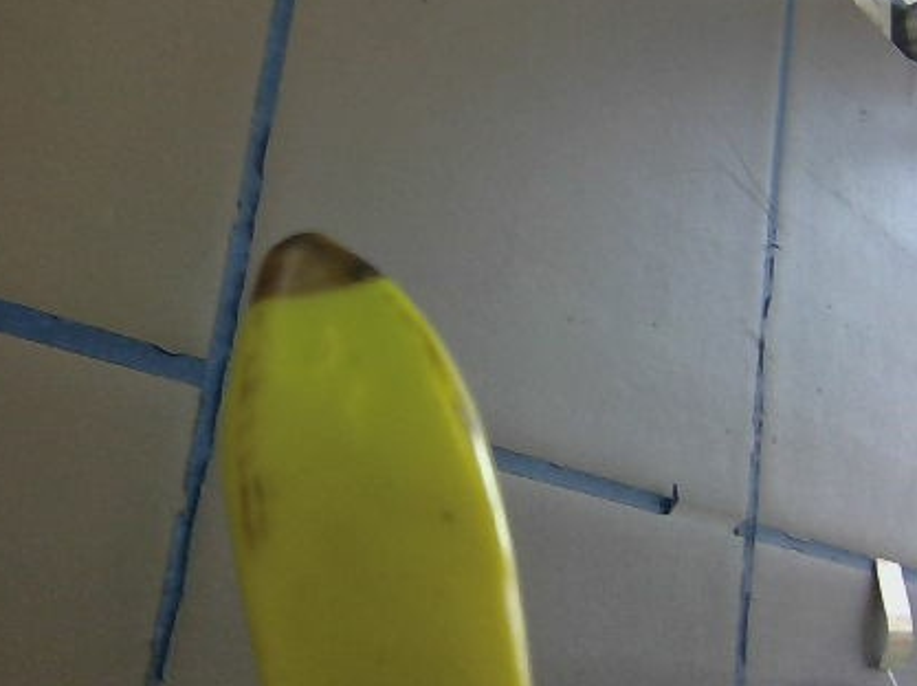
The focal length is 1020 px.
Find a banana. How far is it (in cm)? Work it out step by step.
Pixel: (372, 546)
Edges: (232, 527), (495, 484)
Size in the image = sqrt((495 - 232)**2 + (527 - 484)**2) = 266 px
Real size ~ 3.1 cm
Distance from the camera = focal length * real size / size in the image = 1020 * 3.1 / 266 = 11.9 cm
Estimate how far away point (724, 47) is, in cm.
62.9
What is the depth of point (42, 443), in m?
0.324
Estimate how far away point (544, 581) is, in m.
0.479
